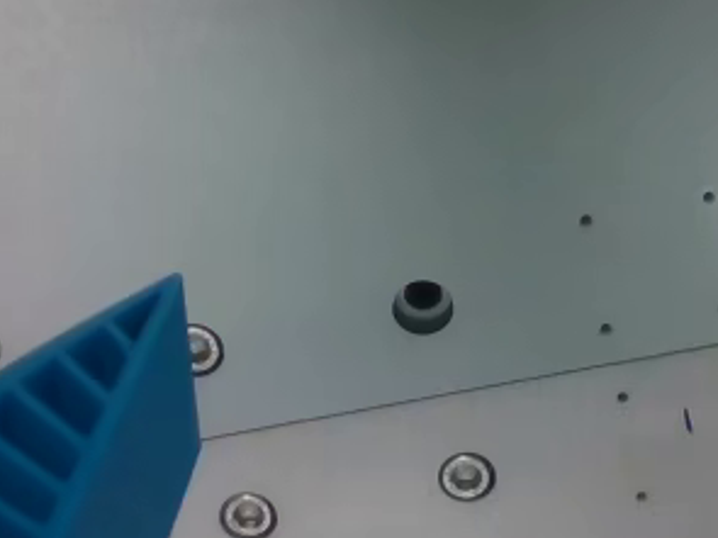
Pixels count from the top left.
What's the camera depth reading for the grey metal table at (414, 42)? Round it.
approximately 0.34 meters
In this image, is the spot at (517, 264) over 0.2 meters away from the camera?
yes
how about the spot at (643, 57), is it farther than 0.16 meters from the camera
yes
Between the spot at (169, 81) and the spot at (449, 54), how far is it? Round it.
approximately 0.07 meters
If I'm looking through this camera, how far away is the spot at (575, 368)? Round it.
approximately 0.38 meters
